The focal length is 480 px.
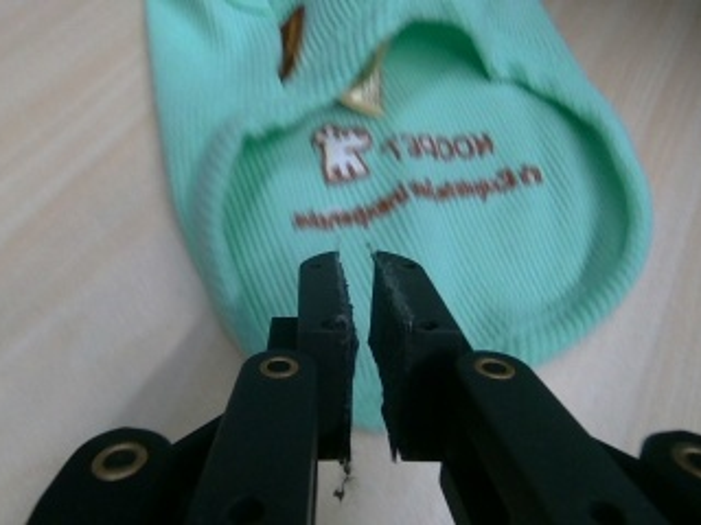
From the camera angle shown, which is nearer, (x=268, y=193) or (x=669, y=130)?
(x=268, y=193)

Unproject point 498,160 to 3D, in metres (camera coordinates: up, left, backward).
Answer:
(0.037, -0.054, -0.179)

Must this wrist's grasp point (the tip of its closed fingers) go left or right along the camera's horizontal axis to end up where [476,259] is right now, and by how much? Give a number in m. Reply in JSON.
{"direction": "right", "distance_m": 0.041}

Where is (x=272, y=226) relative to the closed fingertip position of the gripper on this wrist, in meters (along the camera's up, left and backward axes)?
(0.018, 0.024, -0.025)

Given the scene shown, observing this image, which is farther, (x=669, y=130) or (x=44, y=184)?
(x=669, y=130)

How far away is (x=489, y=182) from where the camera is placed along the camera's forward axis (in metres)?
0.174

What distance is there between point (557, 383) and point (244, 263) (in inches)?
4.05

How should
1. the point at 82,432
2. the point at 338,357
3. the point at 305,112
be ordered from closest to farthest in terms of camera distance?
the point at 338,357, the point at 82,432, the point at 305,112

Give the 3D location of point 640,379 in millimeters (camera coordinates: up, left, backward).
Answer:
(-38, -92, -158)

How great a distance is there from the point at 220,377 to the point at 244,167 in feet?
0.218

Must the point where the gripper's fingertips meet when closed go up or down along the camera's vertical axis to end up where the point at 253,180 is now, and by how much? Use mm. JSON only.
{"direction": "up", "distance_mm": 34}

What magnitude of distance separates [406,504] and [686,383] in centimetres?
10.2

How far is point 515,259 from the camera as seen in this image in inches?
6.52

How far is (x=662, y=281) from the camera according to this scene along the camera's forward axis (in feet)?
0.570

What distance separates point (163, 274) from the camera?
13.9 cm

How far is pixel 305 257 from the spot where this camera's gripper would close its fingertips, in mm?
29

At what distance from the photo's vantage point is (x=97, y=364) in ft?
0.415

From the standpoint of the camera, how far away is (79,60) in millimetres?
160

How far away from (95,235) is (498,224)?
132 millimetres

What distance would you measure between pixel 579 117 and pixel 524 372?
149 millimetres

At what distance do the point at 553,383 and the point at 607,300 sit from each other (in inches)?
1.34

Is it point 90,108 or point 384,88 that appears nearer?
point 90,108

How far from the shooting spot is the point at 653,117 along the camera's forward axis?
203mm

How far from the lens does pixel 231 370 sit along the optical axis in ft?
0.435

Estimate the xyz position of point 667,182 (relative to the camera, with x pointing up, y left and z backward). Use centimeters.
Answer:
(3.1, -12.1, -19.1)

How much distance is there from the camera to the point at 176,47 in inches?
6.59

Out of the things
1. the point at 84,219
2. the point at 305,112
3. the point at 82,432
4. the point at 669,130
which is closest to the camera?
the point at 82,432
